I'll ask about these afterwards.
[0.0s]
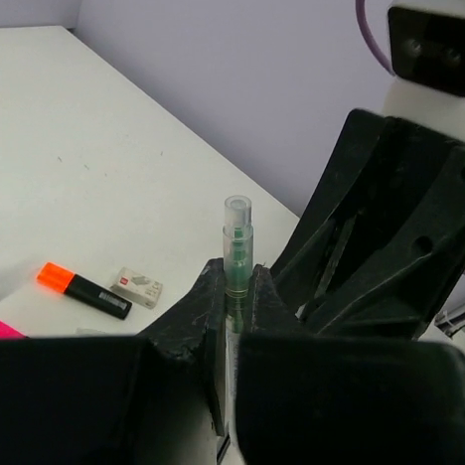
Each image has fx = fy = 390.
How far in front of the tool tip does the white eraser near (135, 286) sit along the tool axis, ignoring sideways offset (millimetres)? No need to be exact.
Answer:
around 162 mm
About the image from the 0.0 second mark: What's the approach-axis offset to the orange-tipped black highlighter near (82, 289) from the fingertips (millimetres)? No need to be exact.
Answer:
around 141 mm
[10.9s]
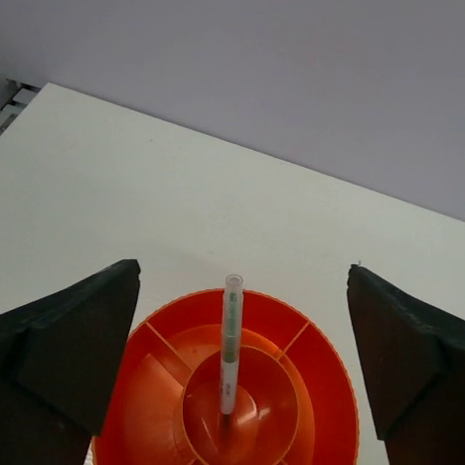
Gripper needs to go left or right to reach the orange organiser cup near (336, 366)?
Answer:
right
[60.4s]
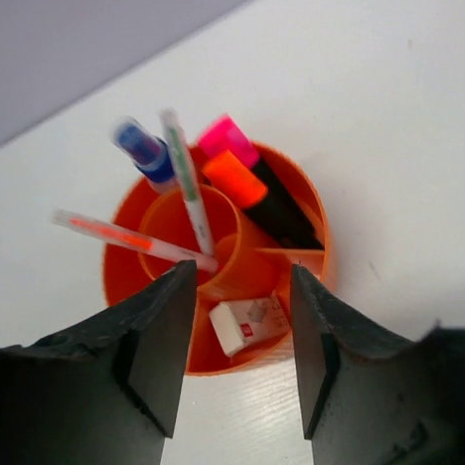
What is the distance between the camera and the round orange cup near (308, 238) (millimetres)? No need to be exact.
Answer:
around 269 mm
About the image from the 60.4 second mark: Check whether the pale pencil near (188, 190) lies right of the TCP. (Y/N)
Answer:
N
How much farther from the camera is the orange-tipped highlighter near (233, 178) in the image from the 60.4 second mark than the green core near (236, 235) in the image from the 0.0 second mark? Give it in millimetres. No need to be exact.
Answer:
115 mm
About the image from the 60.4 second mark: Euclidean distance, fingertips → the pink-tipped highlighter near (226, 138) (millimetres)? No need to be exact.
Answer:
around 116 mm
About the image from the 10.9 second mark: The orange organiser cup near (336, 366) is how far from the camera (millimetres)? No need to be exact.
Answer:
around 244 mm
